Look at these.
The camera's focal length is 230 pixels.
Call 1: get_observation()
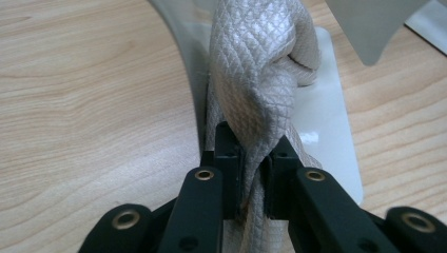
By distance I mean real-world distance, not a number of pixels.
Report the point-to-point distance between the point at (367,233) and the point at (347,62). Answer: ~148 millimetres.
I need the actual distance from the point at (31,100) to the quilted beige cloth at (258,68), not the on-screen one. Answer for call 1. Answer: ~154 millimetres.
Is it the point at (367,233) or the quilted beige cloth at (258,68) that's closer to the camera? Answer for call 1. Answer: The point at (367,233).
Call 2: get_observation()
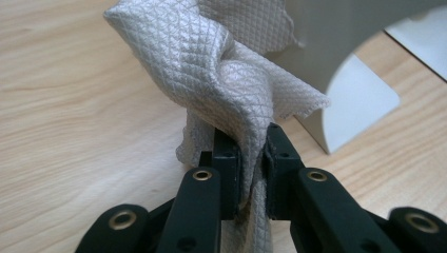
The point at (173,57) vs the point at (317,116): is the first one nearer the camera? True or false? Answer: True.
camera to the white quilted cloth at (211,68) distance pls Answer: ~76 millimetres.
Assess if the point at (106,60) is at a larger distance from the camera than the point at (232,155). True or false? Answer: True.
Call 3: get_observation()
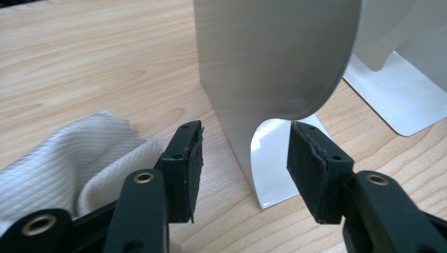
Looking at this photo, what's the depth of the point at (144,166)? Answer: ~154 millimetres.
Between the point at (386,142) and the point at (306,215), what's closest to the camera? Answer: The point at (306,215).
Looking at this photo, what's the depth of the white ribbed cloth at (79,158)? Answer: ~135 millimetres.
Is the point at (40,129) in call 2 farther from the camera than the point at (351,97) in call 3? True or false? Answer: False.
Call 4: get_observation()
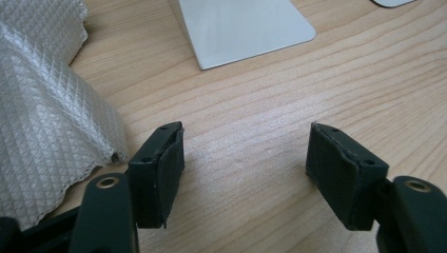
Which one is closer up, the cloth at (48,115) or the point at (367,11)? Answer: The cloth at (48,115).
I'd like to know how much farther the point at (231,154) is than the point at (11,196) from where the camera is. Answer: ~31 millimetres.
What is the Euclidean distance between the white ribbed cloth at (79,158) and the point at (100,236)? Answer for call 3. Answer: ~92 millimetres.
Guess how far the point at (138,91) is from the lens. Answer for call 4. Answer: ~129 millimetres.
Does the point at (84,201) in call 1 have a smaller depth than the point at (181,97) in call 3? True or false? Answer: True.
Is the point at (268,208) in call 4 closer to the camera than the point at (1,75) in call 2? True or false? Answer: True.
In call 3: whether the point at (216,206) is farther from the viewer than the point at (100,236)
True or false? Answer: True.
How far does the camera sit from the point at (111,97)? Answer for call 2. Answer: ~164 millimetres.
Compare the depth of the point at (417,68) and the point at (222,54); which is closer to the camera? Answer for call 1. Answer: The point at (222,54).
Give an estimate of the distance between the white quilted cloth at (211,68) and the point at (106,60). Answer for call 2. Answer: ~139 millimetres.
